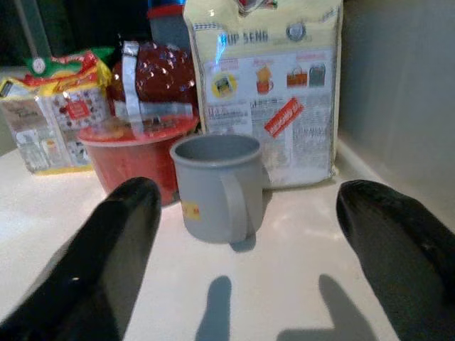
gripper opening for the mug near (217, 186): 7.5 centimetres
